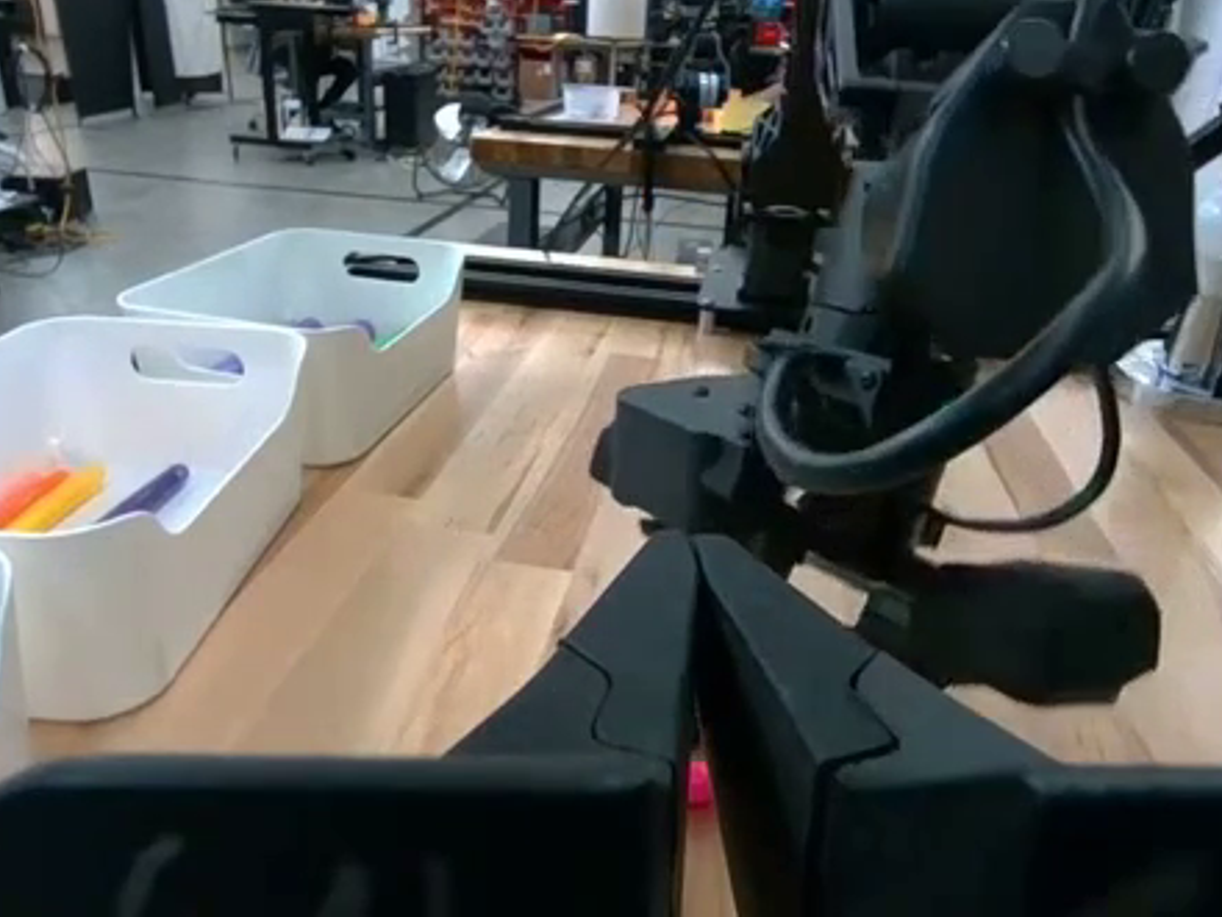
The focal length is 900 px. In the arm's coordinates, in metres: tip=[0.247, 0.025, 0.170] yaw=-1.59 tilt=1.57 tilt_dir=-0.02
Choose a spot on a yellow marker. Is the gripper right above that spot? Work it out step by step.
Yellow marker: pixel (79, 487)
Spot straight below the gripper: below the picture
Offset right in the picture: about -0.268 m
Offset up in the picture: about 0.298 m
Picture right, in the arm's axes = (cos(yaw), sin(yaw)) = (cos(-1.59), sin(-1.59)) = (-0.019, -1.000)
Picture up, in the arm's axes = (-sin(yaw), cos(yaw)) = (1.000, -0.019)
Move = offset right * picture right + offset up * picture up = -0.268 * (-0.019, -1.000) + 0.298 * (1.000, -0.019) = (0.303, 0.262) m
Goal = tip + move = (0.247, 0.025) + (0.303, 0.262) = (0.550, 0.287) m
Distance to move = sqrt(0.303^2 + 0.262^2) = 0.401 m
Lined up (within 0.02 m)? 0.401 >= 0.02, so no
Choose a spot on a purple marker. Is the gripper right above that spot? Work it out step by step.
Purple marker: pixel (159, 490)
Spot straight below the gripper: below the picture
Offset right in the picture: about -0.234 m
Offset up in the picture: about 0.307 m
Picture right, in the arm's axes = (cos(yaw), sin(yaw)) = (cos(-1.59), sin(-1.59)) = (-0.019, -1.000)
Picture up, in the arm's axes = (-sin(yaw), cos(yaw)) = (1.000, -0.019)
Move = offset right * picture right + offset up * picture up = -0.234 * (-0.019, -1.000) + 0.307 * (1.000, -0.019) = (0.311, 0.228) m
Goal = tip + move = (0.247, 0.025) + (0.311, 0.228) = (0.558, 0.253) m
Distance to move = sqrt(0.311^2 + 0.228^2) = 0.386 m
Lined up (within 0.02 m)? 0.386 >= 0.02, so no
